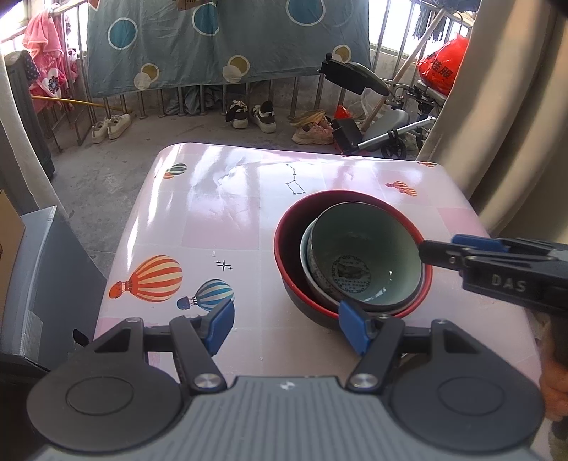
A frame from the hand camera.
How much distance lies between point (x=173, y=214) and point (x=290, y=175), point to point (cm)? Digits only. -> 19.8
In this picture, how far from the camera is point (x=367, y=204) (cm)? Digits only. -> 27.1
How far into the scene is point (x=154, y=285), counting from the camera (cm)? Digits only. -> 27.9
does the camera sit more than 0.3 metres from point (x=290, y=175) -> yes
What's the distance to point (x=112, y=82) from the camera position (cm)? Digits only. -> 124.9
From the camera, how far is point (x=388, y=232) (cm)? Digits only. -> 27.3
